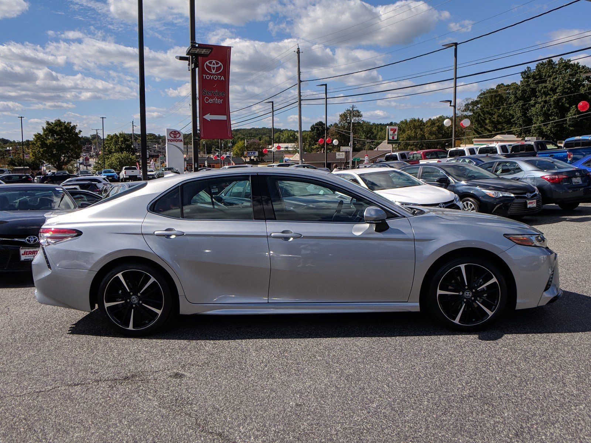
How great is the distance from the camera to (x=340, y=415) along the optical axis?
2943mm

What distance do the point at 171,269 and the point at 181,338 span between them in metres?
0.66

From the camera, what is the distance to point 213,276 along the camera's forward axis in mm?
4188

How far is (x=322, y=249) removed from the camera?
4.12 metres

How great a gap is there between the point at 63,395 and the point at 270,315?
217cm

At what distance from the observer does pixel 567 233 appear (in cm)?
952

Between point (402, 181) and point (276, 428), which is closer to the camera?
point (276, 428)

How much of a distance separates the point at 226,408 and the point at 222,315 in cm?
193

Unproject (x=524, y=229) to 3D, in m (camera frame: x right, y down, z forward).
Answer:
(2.14, 0.07, 4.37)

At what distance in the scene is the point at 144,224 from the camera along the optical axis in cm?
426

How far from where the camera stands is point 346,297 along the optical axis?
166 inches

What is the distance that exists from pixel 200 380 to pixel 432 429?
167 cm

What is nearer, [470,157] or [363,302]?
[363,302]

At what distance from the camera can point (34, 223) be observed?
6.41 meters

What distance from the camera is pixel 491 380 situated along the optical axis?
132 inches

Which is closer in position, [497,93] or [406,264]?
[406,264]

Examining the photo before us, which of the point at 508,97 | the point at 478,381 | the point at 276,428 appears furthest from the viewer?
the point at 508,97

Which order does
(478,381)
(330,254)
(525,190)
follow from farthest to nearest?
(525,190)
(330,254)
(478,381)

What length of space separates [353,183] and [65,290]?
9.35 feet

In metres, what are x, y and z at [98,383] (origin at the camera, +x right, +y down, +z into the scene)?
(-1.45, 1.19, 3.44)

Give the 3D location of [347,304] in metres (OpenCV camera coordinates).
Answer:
(0.47, 0.75, 4.21)

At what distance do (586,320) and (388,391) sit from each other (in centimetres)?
251

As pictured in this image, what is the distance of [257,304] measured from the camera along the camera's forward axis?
4.22m
